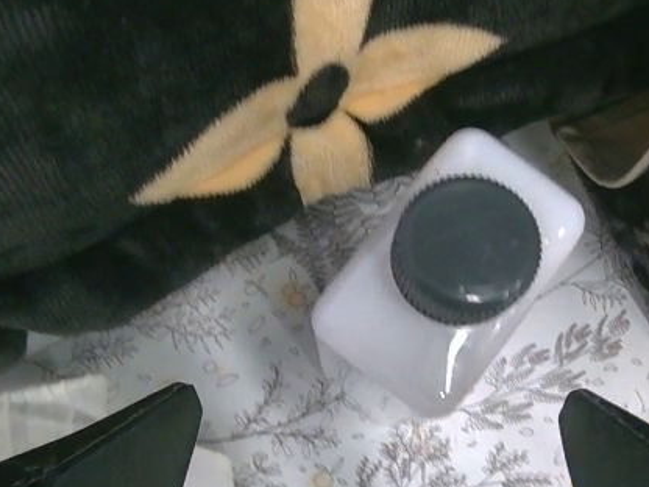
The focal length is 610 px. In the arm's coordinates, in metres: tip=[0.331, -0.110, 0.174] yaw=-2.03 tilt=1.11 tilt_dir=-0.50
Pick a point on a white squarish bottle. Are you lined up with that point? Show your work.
White squarish bottle: pixel (423, 308)
Going straight down, the gripper lands at: (353, 436)
Offset right in the picture ≈ 0.011 m
Offset up in the picture ≈ 0.021 m
Picture right, in the arm's axes = (cos(yaw), sin(yaw)) = (cos(-2.03), sin(-2.03)) = (-0.443, -0.896)
Picture up, in the arm's axes = (-sin(yaw), cos(yaw)) = (0.896, -0.443)
Move = offset right · picture right + offset up · picture up = 0.011 · (-0.443, -0.896) + 0.021 · (0.896, -0.443) = (0.014, -0.019) m
New position = tip + move = (0.331, -0.110) + (0.014, -0.019) = (0.345, -0.129) m
Length of the move = √(0.014² + (-0.019)²) = 0.024 m
Lined up (within 0.02 m)? 0.024 ≥ 0.02, so no
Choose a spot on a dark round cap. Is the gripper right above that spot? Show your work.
Dark round cap: pixel (465, 247)
Going straight down, the gripper lands at: (353, 436)
Offset right in the picture ≈ 0.020 m
Offset up in the picture ≈ 0.034 m
Picture right, in the arm's axes = (cos(yaw), sin(yaw)) = (cos(-2.03), sin(-2.03)) = (-0.443, -0.896)
Picture up, in the arm's axes = (-sin(yaw), cos(yaw)) = (0.896, -0.443)
Move = offset right · picture right + offset up · picture up = 0.020 · (-0.443, -0.896) + 0.034 · (0.896, -0.443) = (0.022, -0.033) m
New position = tip + move = (0.331, -0.110) + (0.022, -0.033) = (0.353, -0.143) m
Length of the move = √(0.022² + (-0.033)²) = 0.040 m
Lined up (within 0.02 m)? 0.040 ≥ 0.02, so no
